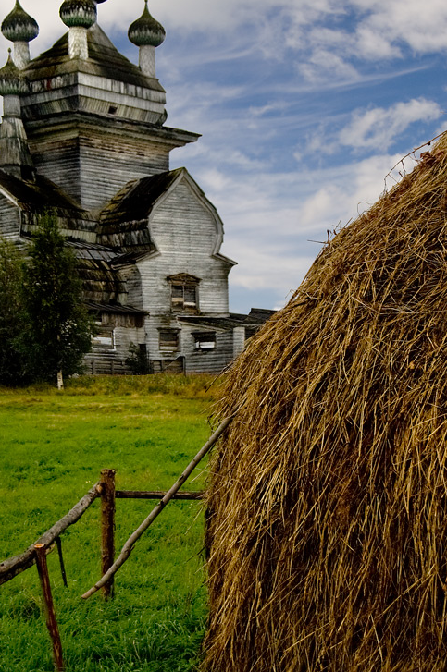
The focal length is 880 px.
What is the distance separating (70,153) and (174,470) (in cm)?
2952

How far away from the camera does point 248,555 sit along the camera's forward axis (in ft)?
18.0

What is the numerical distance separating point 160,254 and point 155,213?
76.1 inches

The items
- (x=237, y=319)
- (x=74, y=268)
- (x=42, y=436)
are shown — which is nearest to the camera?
(x=42, y=436)

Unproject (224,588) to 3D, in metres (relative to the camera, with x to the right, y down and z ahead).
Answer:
(0.01, 1.64, 5.74)

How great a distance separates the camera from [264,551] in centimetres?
540

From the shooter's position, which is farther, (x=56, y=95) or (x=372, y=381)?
(x=56, y=95)

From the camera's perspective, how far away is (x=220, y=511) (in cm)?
610

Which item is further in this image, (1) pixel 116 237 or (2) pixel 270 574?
(1) pixel 116 237

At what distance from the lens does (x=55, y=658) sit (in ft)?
21.2

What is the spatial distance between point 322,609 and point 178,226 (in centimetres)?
3692

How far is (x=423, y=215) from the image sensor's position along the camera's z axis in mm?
5802

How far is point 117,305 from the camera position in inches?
1529

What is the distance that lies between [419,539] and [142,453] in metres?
14.2

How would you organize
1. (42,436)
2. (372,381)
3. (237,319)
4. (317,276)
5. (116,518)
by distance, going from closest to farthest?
(372,381) < (317,276) < (116,518) < (42,436) < (237,319)

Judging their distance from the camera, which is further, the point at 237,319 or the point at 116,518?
the point at 237,319

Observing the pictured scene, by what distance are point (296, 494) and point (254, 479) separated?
327mm

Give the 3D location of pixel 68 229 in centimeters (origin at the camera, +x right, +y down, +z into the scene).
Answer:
(-715, -489, 4050)

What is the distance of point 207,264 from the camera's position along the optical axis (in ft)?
139

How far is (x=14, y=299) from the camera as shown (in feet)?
115

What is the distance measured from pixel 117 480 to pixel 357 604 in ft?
36.8

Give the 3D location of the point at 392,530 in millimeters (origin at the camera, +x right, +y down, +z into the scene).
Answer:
(930, 1068, 4884)

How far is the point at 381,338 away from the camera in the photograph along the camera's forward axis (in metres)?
5.30
